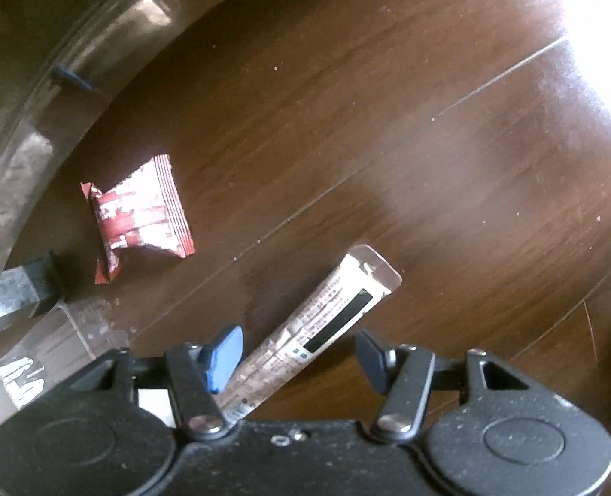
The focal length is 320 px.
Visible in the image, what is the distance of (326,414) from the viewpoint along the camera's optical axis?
17.0 centimetres

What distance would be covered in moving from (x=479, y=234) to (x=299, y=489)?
14.3 cm

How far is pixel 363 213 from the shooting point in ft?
0.50

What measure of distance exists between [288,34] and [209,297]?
14.8cm

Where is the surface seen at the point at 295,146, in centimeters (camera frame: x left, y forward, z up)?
(0.5, 15.1, 4.9)

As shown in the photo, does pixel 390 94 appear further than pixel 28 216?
No

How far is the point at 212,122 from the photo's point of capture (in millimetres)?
152

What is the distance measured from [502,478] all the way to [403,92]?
0.16 m

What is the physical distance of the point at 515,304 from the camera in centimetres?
14.6

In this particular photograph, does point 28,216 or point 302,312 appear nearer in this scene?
point 302,312

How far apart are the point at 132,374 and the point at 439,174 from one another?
0.492 ft

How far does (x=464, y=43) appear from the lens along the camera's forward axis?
132 mm

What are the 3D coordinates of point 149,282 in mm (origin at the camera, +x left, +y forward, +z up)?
(89, 168, -19)

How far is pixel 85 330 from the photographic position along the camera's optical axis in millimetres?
177

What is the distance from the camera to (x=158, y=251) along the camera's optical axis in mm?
163

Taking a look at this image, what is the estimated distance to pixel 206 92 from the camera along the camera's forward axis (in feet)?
0.49

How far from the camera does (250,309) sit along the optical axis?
164 millimetres

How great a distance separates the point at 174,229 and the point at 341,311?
0.09 m

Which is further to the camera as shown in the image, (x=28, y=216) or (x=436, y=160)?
(x=28, y=216)

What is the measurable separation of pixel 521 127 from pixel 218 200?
0.17 m

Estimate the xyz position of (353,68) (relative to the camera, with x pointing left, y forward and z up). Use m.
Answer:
(-0.024, 0.143, 0.091)
